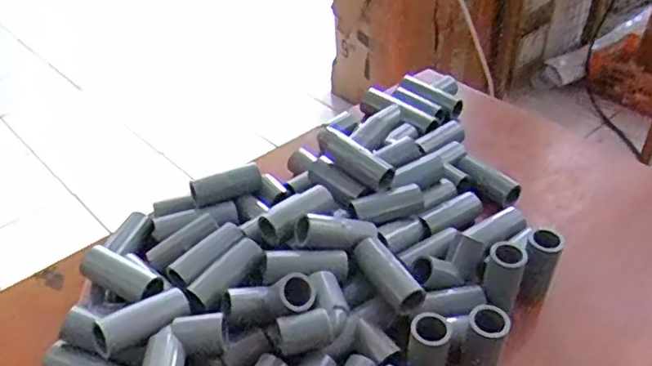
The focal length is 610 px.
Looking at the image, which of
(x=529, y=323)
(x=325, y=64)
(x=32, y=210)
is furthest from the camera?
(x=325, y=64)

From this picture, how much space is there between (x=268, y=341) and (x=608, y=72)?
2.236 metres

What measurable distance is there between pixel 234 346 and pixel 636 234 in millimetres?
499

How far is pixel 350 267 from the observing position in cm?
52.4

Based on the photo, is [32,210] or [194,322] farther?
[32,210]

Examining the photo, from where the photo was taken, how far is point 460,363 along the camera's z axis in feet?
1.665

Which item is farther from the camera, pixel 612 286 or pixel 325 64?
pixel 325 64

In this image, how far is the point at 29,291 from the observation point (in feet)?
1.815

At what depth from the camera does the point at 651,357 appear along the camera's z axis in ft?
1.672

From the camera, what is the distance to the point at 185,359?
450mm

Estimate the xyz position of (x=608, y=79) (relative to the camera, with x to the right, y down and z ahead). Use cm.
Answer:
(111.9, -41.0, 240.2)

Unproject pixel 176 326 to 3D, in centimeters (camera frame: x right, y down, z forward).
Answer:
(-11.1, 10.7, 45.2)

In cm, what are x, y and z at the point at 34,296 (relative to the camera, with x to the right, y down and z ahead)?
(-26.4, 10.2, 54.8)

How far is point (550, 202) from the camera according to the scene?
69.4 cm

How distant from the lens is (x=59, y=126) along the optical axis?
207.6cm

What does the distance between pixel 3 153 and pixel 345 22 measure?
1176 millimetres

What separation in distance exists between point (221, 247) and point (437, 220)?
20.8cm

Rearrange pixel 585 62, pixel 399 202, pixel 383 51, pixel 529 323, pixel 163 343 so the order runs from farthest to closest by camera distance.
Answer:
pixel 585 62
pixel 383 51
pixel 399 202
pixel 529 323
pixel 163 343

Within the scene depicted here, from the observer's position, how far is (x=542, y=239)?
1.694 ft

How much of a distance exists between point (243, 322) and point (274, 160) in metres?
0.294

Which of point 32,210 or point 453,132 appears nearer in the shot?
point 453,132

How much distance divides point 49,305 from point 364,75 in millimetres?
1650

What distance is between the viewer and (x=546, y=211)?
28.24 inches
